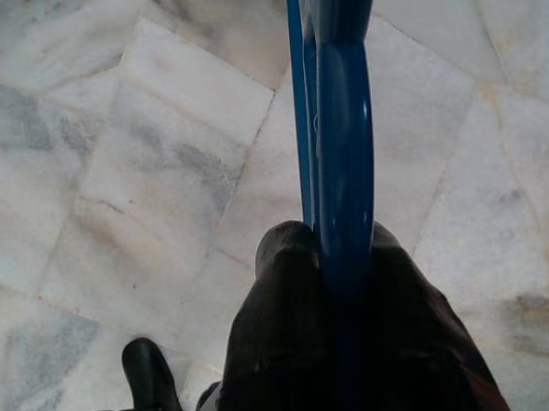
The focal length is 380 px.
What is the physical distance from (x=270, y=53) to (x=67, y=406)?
742 mm

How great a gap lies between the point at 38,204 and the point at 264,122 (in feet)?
1.513

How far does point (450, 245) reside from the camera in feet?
2.139

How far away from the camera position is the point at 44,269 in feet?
2.293

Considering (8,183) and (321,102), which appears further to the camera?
(8,183)

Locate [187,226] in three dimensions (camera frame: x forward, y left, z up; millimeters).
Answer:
(678, 158, -37)

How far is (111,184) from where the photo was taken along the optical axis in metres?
0.698

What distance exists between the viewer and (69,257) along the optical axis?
69.5 centimetres

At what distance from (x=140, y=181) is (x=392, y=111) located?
482 millimetres

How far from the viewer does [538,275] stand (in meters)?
0.641

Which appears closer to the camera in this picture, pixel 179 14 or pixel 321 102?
pixel 321 102

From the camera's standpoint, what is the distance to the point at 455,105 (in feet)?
2.189

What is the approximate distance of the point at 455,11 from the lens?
26.70 inches

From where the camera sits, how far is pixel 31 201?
2.336 ft

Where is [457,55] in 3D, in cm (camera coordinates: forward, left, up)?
(67.3, -33.2, 27.3)

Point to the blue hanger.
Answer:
[336,107]

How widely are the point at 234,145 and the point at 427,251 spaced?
1.277 feet
